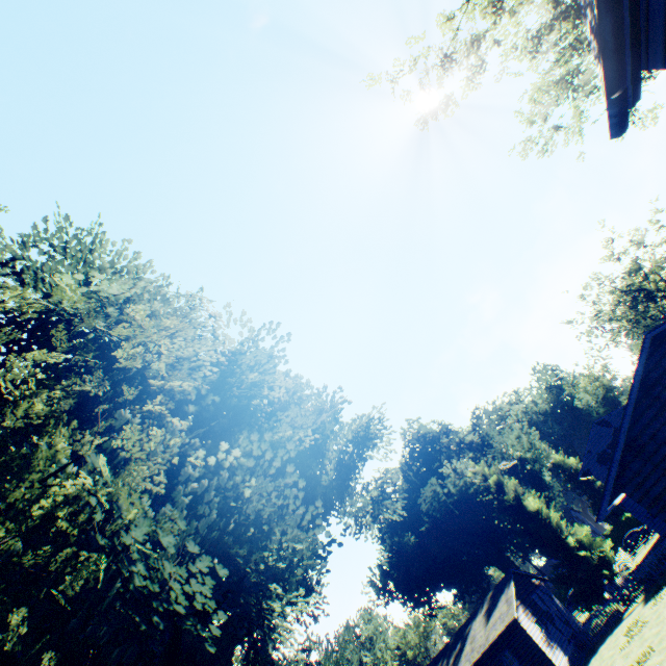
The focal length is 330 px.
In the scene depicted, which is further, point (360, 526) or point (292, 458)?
point (360, 526)

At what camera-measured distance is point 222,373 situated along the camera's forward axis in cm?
2498

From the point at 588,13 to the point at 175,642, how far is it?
21457 mm

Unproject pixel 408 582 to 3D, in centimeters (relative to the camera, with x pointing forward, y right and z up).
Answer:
(3822, 866, -2860)

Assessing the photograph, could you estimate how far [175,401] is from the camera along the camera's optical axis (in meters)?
21.2

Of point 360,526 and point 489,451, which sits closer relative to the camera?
point 360,526

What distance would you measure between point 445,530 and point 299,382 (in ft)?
88.0

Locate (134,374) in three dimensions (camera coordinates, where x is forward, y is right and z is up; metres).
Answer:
(16.92, -10.07, -2.09)

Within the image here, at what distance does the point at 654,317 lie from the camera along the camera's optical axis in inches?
2504

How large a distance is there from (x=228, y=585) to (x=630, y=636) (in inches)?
966

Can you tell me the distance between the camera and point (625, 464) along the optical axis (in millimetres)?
11633

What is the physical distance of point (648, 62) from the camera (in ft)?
12.8

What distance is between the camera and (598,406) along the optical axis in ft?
254

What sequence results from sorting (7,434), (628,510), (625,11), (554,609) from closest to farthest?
(625,11), (7,434), (628,510), (554,609)

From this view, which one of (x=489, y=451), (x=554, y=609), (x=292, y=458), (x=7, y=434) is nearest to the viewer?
(x=7, y=434)

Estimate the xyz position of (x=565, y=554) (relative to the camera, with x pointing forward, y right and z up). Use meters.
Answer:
(31.31, 21.87, -20.79)

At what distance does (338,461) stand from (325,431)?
374 cm

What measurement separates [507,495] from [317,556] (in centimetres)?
2164

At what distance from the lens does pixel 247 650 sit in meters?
29.1

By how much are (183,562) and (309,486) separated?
712 inches

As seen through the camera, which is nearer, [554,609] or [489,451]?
[554,609]

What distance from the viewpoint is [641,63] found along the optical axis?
396 centimetres

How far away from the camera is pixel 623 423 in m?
11.6
